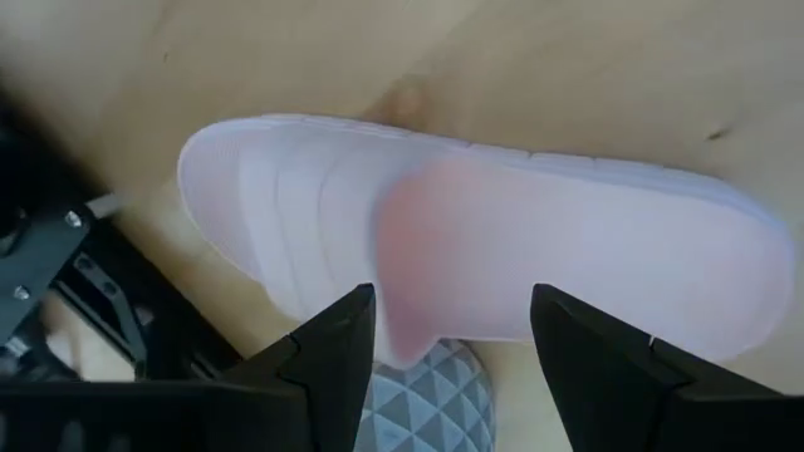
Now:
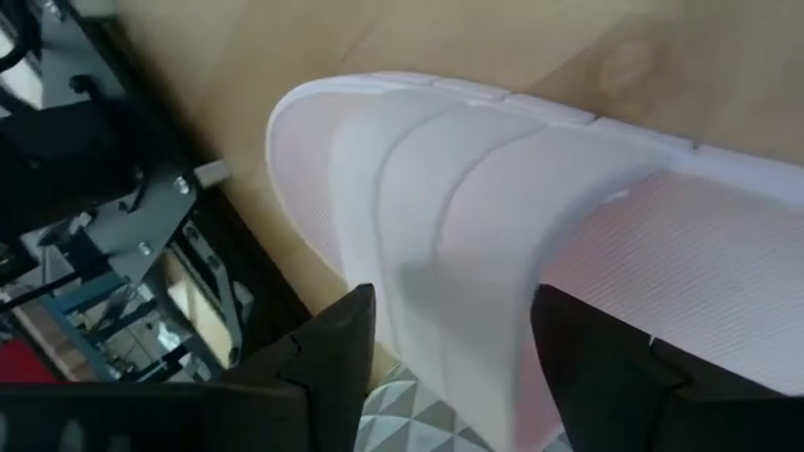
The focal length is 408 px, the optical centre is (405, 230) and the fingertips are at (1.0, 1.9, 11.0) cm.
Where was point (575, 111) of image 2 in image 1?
[397, 128]
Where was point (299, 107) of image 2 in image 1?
[207, 144]
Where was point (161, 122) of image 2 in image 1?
[46, 162]
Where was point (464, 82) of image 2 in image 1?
[325, 117]
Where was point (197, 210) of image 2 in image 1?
[91, 241]
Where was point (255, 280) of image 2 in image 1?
[154, 300]
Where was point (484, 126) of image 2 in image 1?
[340, 144]
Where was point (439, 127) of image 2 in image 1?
[311, 149]
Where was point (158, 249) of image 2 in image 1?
[40, 290]
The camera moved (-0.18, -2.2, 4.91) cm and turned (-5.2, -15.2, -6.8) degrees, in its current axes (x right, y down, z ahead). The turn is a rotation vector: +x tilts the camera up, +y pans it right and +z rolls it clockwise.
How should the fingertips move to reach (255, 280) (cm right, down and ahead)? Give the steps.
In image 1: (154, 300)
Lens distortion: small
Without the rotation = (154, 300) rotated by (5.2, 15.2, 6.8) degrees = (283, 236)
Disparity in y = 236 - 280 = -44 px
Pixels from centre = 236 - 230 = 6 px
Depth = (focal length · move down - pixels from centre · move ahead) / disparity = (408 · (-2.2) - 6 · 4.91) / (-44) = (-897.6 - 29.46) / (-44) = -927.06 / (-44) = 21.1 cm
Right of the camera = (x - centre x) · depth / focal length = (255 - 405) · 21.1 / 408 = -7.8 cm
Down from the camera = (y - centre y) · depth / focal length = (280 - 230) · 21.1 / 408 = 2.6 cm
From the fingertips = (right, down, depth) - fingertips = (-7.8, 2.6, 21.1) - (1.0, 1.9, 11.0) = (-8.8, 0.7, 10.1) cm
Between the fingers? no
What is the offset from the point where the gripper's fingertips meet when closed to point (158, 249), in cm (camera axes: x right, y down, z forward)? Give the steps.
In image 1: (40, 290)
Lens distortion: small
Without the rotation = (40, 290) rotated by (5.2, 15.2, 6.8) degrees = (200, 215)
Disparity in x = 200 - 158 = 42 px
Pixels from centre = 200 - 405 = -205 px
Depth = (focal length · move right - pixels from centre · move ahead) / disparity = (408 · (-0.18) - (-205) · 4.91) / 42 = (-73.44 - (-1006.55)) / 42 = 933.11 / 42 = 22.2 cm
Right of the camera = (x - centre x) · depth / focal length = (158 - 405) · 22.2 / 408 = -13.4 cm
Down from the camera = (y - centre y) · depth / focal length = (249 - 230) · 22.2 / 408 = 1.0 cm
From the fingertips = (right, down, depth) - fingertips = (-13.4, 1.0, 22.2) - (1.0, 1.9, 11.0) = (-14.4, -0.9, 11.2) cm
Between the fingers? no
